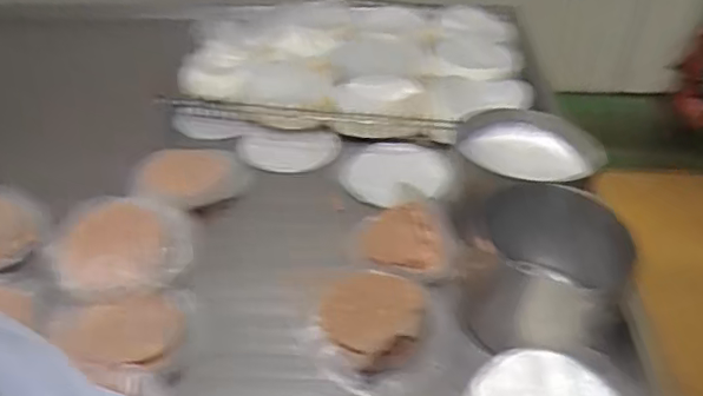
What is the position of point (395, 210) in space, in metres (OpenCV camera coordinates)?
(0.048, 0.013, 0.721)

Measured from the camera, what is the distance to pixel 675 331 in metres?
1.609

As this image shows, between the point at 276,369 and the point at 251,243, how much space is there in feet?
0.518

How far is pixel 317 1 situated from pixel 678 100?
5.094 ft

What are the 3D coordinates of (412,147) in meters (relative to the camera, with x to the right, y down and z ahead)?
(0.079, -0.065, 0.857)

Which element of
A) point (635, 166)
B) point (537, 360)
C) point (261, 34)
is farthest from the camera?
point (635, 166)

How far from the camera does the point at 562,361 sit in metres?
0.552

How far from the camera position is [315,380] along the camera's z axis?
0.574 meters

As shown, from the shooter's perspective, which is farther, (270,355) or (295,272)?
(295,272)

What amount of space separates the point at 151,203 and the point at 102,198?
0.053m

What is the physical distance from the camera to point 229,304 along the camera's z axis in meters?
0.645

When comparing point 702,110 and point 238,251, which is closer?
point 238,251

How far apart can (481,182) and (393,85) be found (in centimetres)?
29.7

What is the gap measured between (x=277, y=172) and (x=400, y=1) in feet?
1.715

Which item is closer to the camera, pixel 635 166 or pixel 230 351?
pixel 230 351

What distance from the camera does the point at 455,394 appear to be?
558mm

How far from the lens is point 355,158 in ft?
2.704

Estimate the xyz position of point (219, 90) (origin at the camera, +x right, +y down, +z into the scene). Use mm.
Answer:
(-173, -142, 872)

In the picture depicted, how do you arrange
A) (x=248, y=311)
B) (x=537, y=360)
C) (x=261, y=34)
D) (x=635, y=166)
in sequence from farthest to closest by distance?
(x=635, y=166) > (x=261, y=34) > (x=248, y=311) > (x=537, y=360)

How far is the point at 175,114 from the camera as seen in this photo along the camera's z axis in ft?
2.925

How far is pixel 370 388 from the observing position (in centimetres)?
56.7

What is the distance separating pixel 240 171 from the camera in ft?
2.612

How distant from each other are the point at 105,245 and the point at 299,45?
482 millimetres
